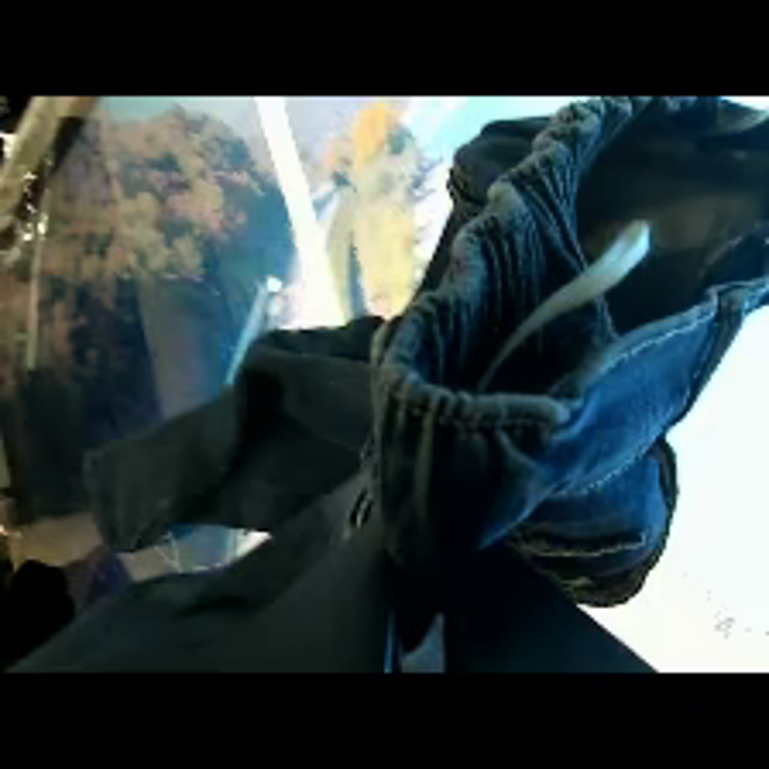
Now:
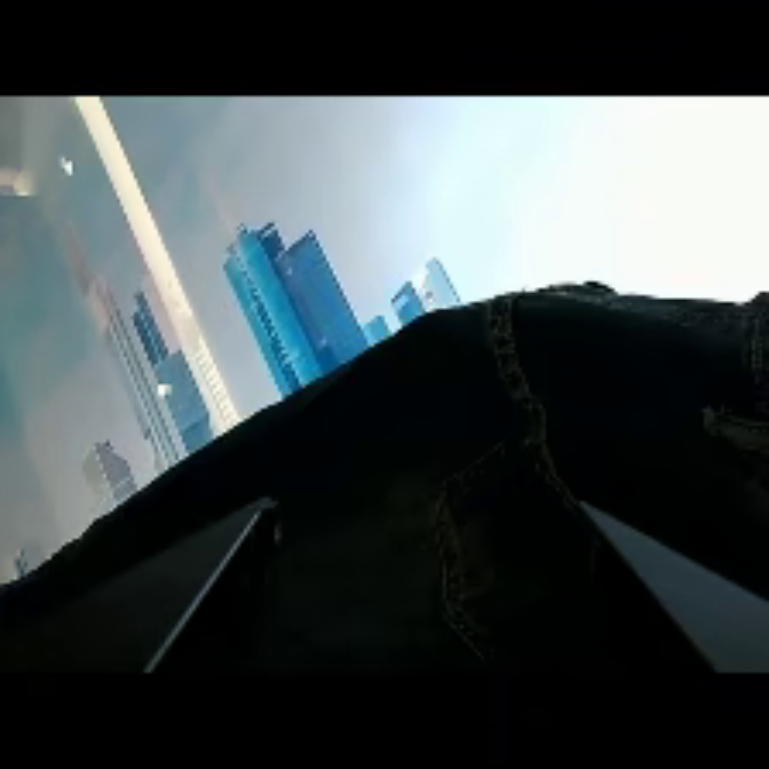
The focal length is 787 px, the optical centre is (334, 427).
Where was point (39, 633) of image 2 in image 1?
on the gripper
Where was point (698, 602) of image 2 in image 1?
on the gripper
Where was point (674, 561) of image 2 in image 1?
on the gripper
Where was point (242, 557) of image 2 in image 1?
on the gripper
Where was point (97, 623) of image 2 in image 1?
on the gripper
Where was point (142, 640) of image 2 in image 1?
on the gripper
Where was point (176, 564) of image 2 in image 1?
on the gripper
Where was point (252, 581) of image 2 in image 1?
on the gripper
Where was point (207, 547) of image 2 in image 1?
on the gripper
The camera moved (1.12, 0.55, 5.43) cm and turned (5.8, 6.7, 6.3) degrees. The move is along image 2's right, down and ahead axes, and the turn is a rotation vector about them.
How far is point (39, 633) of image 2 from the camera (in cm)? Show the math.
Match in image 1: it moves with the camera, so can't triangulate
Depth ~ 10.7 cm
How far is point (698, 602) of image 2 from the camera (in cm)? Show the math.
Match in image 1: it moves with the camera, so can't triangulate
Depth ~ 11.6 cm
